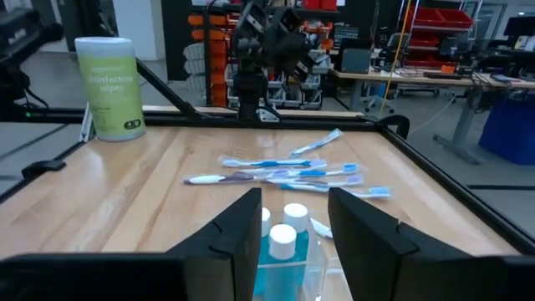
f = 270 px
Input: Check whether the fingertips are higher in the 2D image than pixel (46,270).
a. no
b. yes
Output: b.
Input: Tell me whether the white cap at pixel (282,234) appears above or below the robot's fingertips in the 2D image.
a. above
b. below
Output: b.
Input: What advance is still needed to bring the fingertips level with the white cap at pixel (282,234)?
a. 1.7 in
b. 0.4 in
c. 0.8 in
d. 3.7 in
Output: d.
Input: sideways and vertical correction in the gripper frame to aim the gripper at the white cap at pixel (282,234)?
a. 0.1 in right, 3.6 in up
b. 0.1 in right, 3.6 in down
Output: b.
